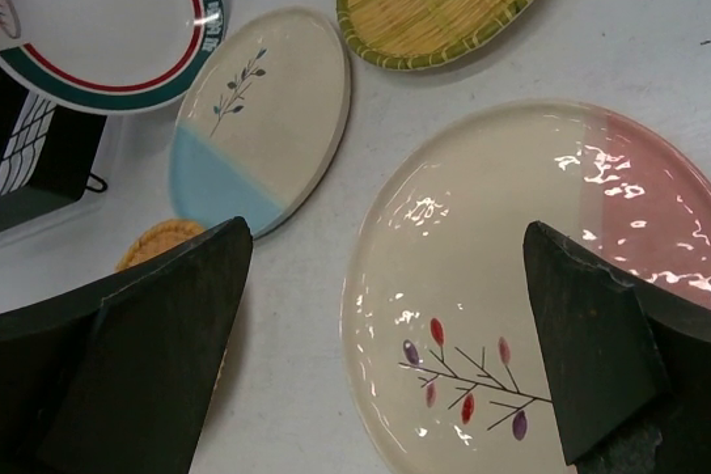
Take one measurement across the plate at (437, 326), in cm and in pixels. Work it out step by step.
Physical span ~ 21.0 cm
Opposite edges: (367, 427), (678, 152)
Span in the image = sqrt((678 - 367)**2 + (427 - 152)**2) = 415 px
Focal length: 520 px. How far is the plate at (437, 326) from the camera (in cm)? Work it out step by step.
Depth = focal length * physical span / span in the image = 520 * 21.0 / 415 = 26.3 cm
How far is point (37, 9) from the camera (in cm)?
43.7
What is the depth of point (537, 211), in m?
0.26
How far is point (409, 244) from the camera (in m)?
0.30
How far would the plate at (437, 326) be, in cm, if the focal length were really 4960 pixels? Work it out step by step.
Depth = focal length * physical span / span in the image = 4960 * 21.0 / 415 = 251.0 cm
